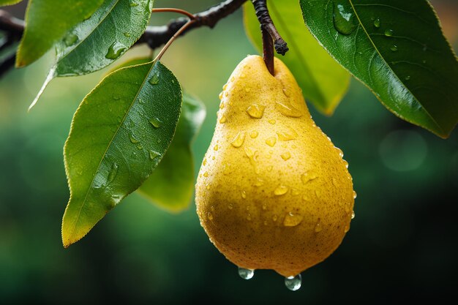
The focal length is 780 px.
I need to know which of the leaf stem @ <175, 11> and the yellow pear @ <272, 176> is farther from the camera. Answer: The leaf stem.
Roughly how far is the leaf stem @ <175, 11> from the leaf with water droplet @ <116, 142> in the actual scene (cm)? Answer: About 9.6 cm.
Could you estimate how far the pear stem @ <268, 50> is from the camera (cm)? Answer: About 35.0 cm.
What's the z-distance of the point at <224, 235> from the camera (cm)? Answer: About 31.6 cm.
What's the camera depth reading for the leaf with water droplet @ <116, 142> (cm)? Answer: About 32.0 cm.
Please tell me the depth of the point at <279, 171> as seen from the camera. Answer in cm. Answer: About 30.6 cm.
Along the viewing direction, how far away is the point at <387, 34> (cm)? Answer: About 30.7 cm.
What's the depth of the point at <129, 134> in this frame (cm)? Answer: About 32.1 cm.
